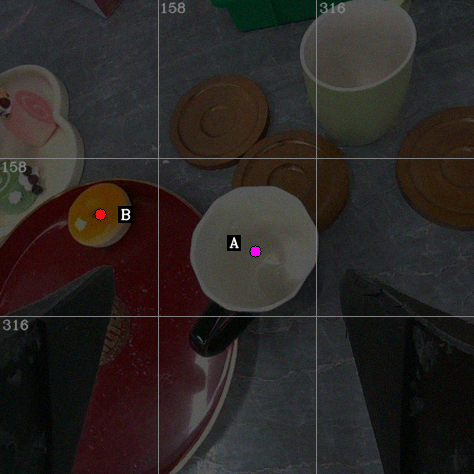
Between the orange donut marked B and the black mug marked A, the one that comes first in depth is the black mug.
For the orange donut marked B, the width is 6.8 cm.
